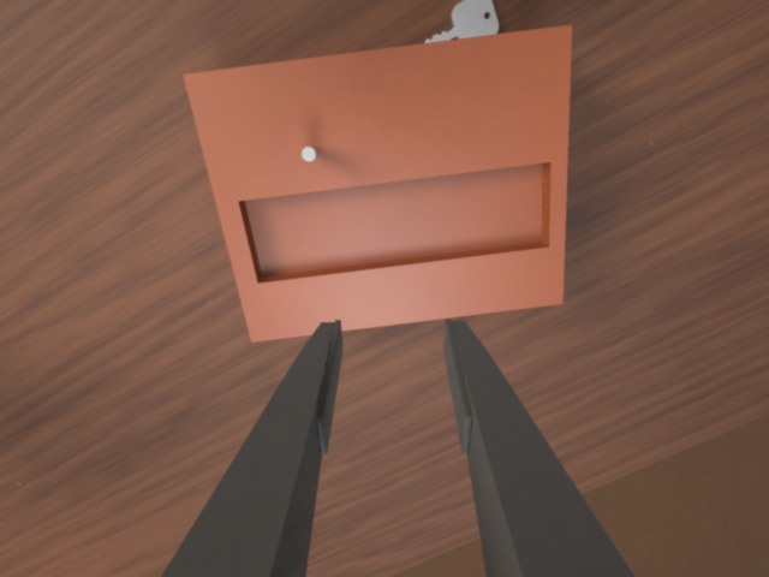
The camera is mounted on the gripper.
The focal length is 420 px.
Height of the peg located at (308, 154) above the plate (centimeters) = 3.0
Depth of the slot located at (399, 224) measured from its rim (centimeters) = 1.3
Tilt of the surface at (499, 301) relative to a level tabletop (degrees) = 0
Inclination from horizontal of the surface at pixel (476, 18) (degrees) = 0
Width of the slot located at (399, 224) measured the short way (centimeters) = 5.0
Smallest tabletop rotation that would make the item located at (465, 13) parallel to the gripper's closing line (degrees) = 22
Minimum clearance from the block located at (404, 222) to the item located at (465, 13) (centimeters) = 0.4
